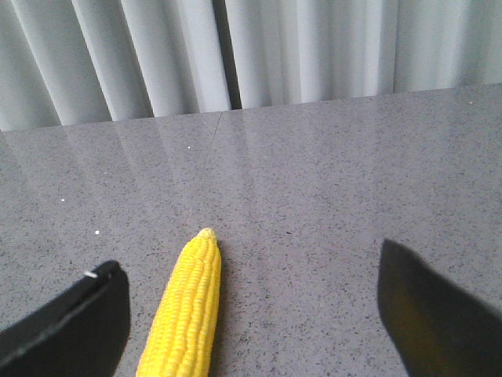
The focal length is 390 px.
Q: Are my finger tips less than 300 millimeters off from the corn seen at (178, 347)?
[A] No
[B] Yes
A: [B] Yes
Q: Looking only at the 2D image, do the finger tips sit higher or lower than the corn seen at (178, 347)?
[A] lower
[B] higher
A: [B] higher
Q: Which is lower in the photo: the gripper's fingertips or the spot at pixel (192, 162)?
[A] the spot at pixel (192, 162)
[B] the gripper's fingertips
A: [B] the gripper's fingertips
